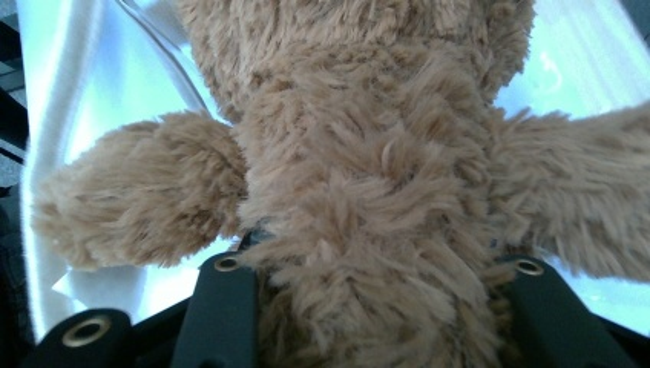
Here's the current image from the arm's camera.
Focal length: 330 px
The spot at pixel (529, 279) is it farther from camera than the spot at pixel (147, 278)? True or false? False.
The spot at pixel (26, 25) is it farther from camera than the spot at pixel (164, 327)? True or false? True.
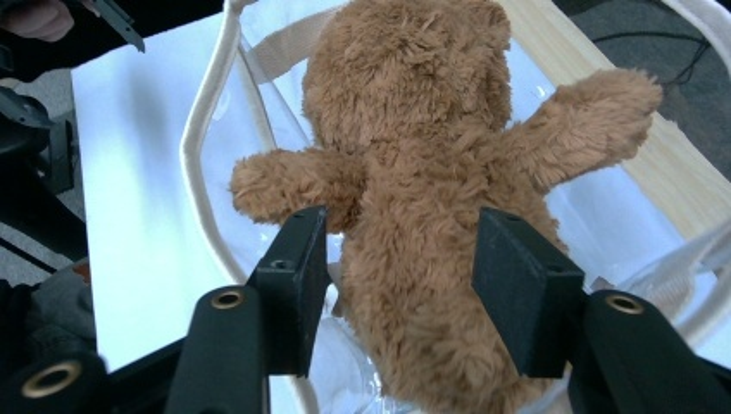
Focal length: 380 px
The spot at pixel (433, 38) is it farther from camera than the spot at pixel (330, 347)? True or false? False.
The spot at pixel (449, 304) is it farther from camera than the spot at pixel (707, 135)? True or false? False.
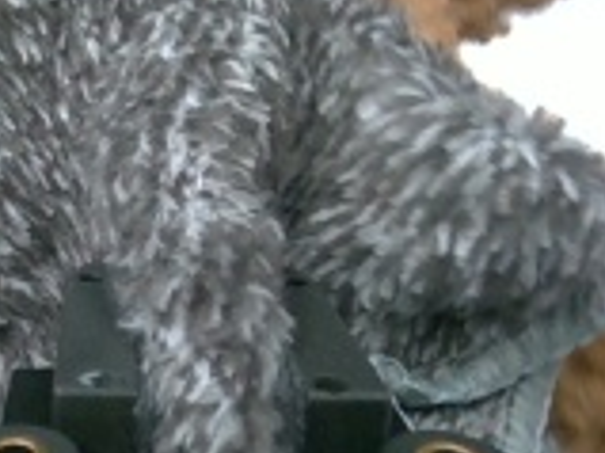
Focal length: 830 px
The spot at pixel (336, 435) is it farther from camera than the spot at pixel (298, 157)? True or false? False.
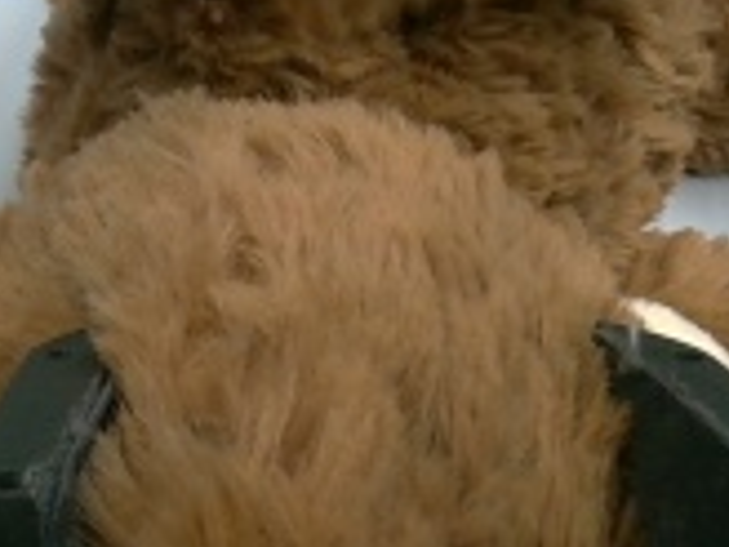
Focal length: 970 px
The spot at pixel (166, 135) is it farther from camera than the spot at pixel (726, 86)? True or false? False.
